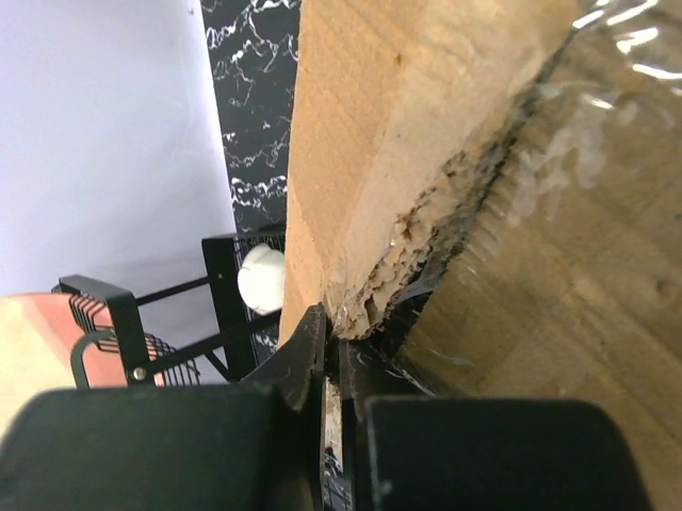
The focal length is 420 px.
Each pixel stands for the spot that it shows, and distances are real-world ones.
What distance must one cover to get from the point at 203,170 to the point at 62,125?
0.609 ft

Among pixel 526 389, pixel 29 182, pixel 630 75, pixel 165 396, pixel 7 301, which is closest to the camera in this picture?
pixel 165 396

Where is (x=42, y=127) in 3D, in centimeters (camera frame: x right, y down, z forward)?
(-36.3, -16.0, 49.6)

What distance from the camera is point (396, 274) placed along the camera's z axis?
9.1 centimetres

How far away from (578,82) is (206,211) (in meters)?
0.634

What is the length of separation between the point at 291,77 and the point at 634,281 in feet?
1.506

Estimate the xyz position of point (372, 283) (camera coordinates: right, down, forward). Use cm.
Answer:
(0.7, 0.6, 9.7)

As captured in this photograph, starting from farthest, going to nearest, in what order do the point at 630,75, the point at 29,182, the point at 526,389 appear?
the point at 29,182 → the point at 526,389 → the point at 630,75

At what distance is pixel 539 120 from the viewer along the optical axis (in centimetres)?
6.8

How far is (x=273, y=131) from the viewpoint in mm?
514

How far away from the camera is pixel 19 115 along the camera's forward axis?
481 millimetres

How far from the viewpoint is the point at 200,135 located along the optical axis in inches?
24.60

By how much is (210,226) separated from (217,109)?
17.7 cm

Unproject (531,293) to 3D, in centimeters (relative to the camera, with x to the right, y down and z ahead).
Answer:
(3.5, 0.6, 7.6)

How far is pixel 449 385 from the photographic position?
3.79 inches

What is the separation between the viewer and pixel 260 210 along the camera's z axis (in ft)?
1.920

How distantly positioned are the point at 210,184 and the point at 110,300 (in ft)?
1.304

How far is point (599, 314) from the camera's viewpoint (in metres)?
0.068

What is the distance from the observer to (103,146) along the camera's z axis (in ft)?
1.780

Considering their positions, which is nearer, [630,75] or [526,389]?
[630,75]

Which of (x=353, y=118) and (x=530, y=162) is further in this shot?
(x=353, y=118)

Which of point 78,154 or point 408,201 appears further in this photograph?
point 78,154
